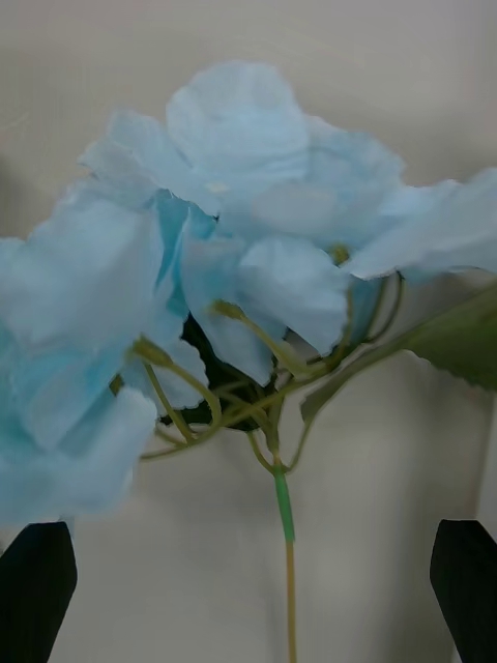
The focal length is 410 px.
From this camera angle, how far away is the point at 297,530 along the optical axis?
174mm

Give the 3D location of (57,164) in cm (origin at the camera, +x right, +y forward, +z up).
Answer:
(-7.8, 17.0, 7.1)

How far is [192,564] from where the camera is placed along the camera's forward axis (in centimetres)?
17.7

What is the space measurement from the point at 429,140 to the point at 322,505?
15.7 centimetres

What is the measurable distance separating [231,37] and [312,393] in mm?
149

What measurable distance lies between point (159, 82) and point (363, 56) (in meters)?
0.083

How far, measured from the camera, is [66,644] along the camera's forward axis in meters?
0.182

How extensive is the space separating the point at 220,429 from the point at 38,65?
0.170 meters

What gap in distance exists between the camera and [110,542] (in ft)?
0.585

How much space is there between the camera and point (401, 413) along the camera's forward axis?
0.553ft

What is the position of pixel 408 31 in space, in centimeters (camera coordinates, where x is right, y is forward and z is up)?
(6.6, 16.0, 12.0)

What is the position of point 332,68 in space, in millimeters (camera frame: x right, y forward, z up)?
(36, 163, 107)

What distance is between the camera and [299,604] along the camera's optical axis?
17.6cm

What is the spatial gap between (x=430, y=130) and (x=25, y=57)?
0.557 ft

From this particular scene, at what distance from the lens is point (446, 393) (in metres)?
0.167

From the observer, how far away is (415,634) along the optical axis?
6.83 inches

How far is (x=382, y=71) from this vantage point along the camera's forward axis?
0.531ft

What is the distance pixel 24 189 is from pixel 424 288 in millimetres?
172
